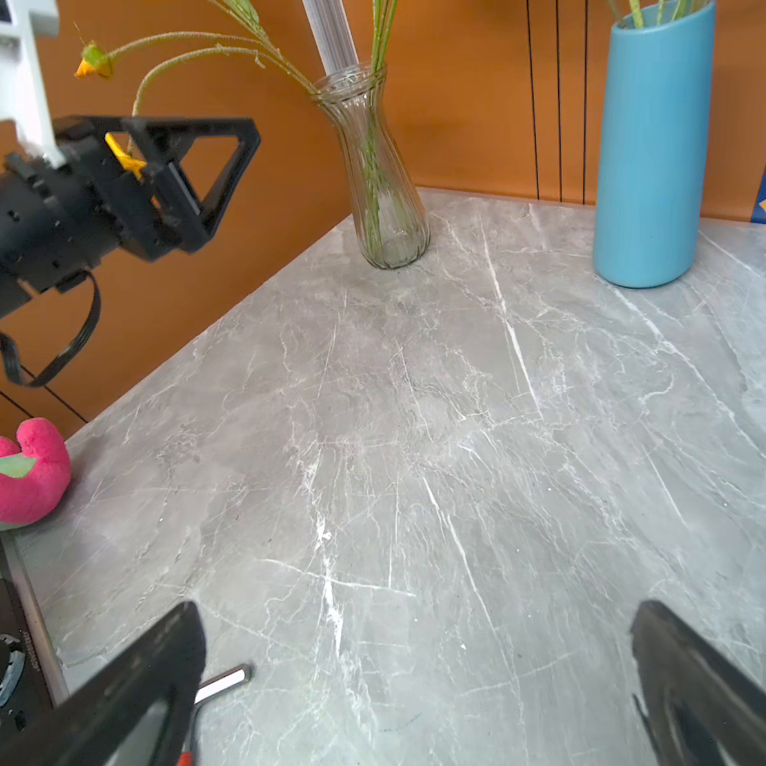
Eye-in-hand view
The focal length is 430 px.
- the blue vase seen at x=657, y=95 side-to-side offset from the jaws: right 19.5 cm
- vertical aim offset for the blue vase seen at x=657, y=95, gripper frame: up 11.8 cm
- the blue vase seen at x=657, y=95 offset from the fingertips along pointing direction: 33.5 cm
